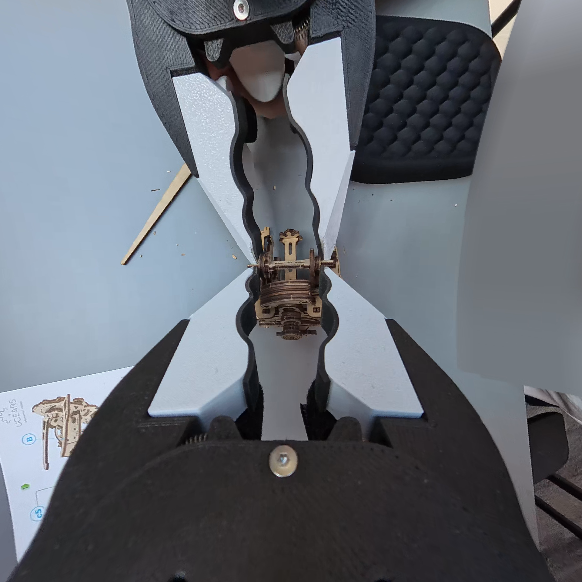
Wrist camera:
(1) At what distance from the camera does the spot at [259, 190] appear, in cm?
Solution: 19.7 centimeters.
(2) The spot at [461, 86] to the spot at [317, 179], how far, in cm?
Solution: 19.9 centimeters.
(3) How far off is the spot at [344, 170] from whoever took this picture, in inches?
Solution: 4.7 inches.
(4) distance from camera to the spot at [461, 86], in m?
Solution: 0.209 meters.
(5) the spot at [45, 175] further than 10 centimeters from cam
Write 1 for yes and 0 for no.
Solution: 1
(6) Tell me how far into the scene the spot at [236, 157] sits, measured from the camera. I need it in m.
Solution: 0.124 meters.
